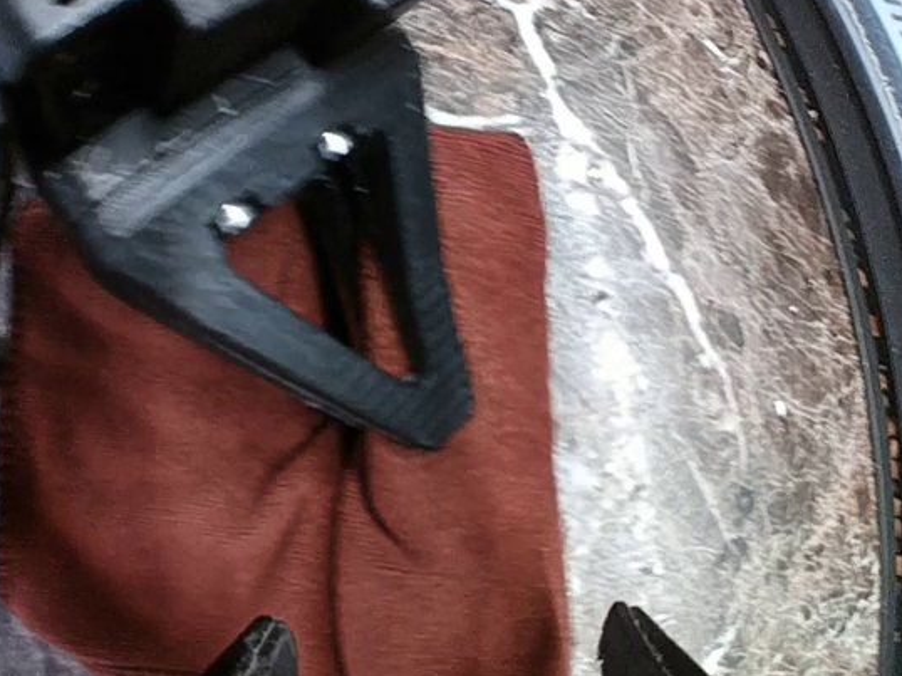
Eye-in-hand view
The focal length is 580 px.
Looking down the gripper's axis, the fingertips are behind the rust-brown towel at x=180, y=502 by 4 cm.
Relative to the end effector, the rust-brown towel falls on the left.
